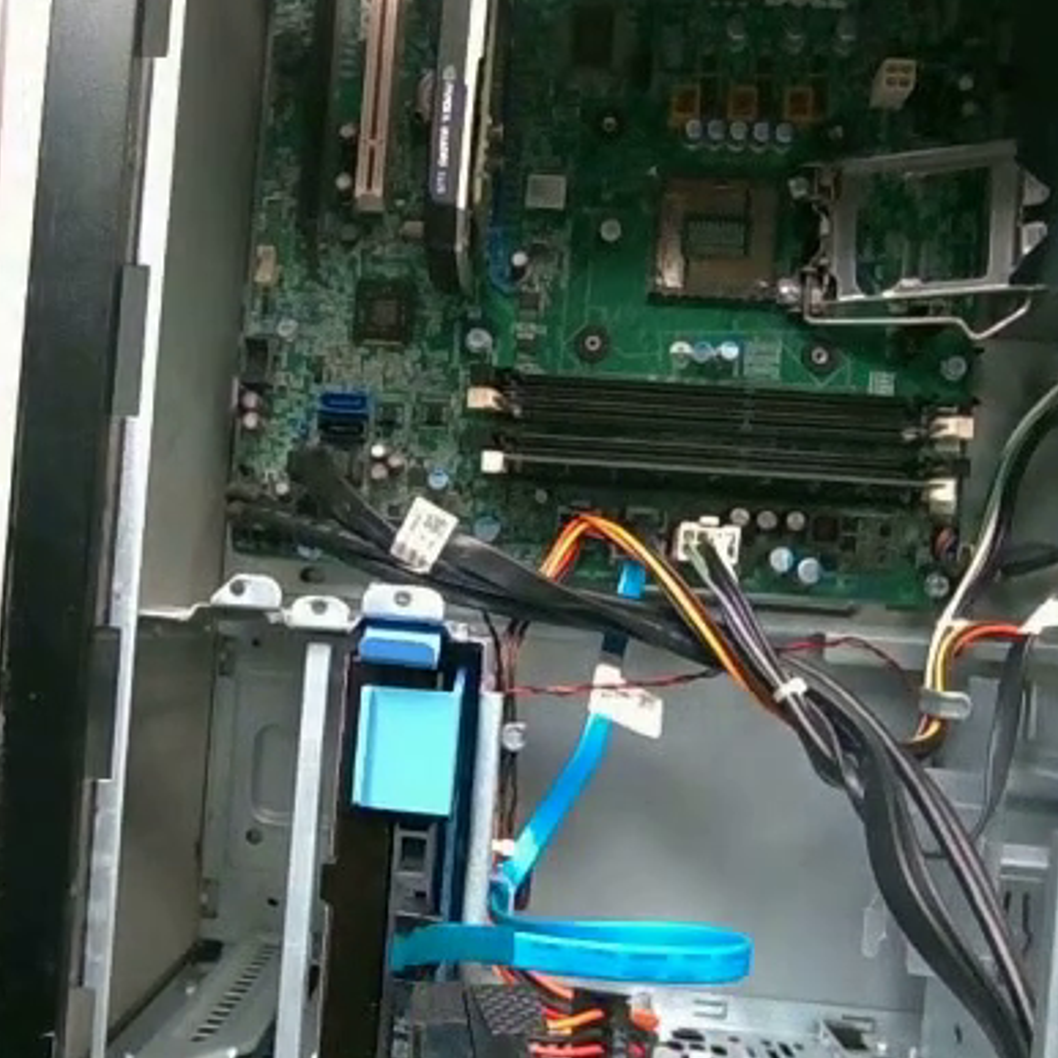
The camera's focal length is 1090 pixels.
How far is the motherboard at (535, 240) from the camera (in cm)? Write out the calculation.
True span ≈ 24.7 cm
Edges: (255, 215), (1015, 285)
Span in the image = √((1015 − 255)² + (285 − 215)²) = 763 px
Distance = focal length × true span / span in the image = 1090 × 24.7 / 763 = 35.3 cm
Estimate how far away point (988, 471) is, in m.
0.36
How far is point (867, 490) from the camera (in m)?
0.35
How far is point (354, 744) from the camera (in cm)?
23.8
